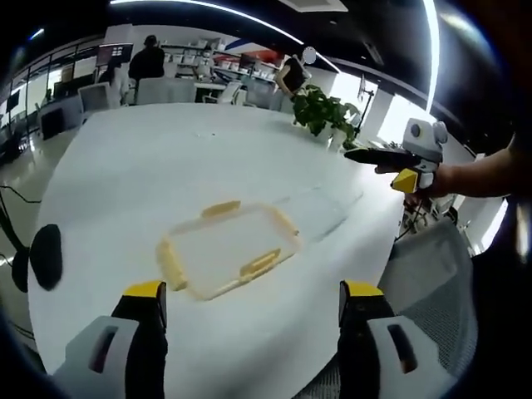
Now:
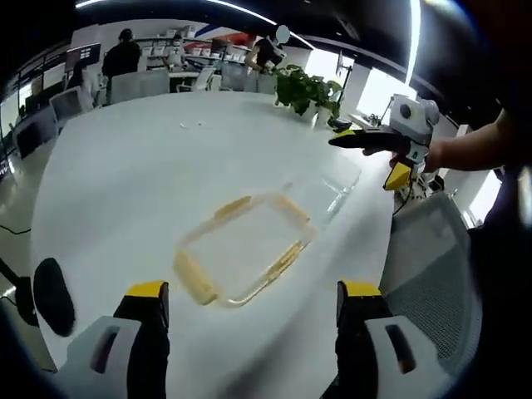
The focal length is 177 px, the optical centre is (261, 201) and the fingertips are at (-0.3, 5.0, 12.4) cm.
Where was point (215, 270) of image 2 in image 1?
[192, 262]
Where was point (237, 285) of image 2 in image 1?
[209, 280]
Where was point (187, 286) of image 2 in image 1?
[163, 271]
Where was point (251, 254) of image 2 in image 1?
[229, 255]
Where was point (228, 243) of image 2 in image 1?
[210, 242]
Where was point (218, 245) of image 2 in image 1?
[200, 241]
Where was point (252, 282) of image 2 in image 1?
[224, 280]
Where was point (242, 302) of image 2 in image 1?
[210, 297]
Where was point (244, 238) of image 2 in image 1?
[227, 240]
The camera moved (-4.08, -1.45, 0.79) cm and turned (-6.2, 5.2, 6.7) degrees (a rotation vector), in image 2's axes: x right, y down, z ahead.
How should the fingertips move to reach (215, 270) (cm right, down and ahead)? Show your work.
Match in image 1: (192, 262)
Lens distortion: too large to triangulate
Estimated depth ≈ 18.4 cm
Right of the camera ≈ -5.2 cm
Down from the camera ≈ 7.8 cm
Offset = (right, down, depth) - fingertips = (-5.2, 7.8, 18.4) - (-0.3, 5.0, 12.4) = (-4.9, 2.8, 6.0) cm
Would the fingertips close on that exact spot? no
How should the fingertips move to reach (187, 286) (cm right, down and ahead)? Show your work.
Match in image 1: (163, 271)
Lens distortion: too large to triangulate
Estimated depth ≈ 16.1 cm
Right of the camera ≈ -7.9 cm
Down from the camera ≈ 9.0 cm
Offset = (right, down, depth) - fingertips = (-7.9, 9.0, 16.1) - (-0.3, 5.0, 12.4) = (-7.6, 4.0, 3.7) cm
Would the fingertips close on that exact spot? no
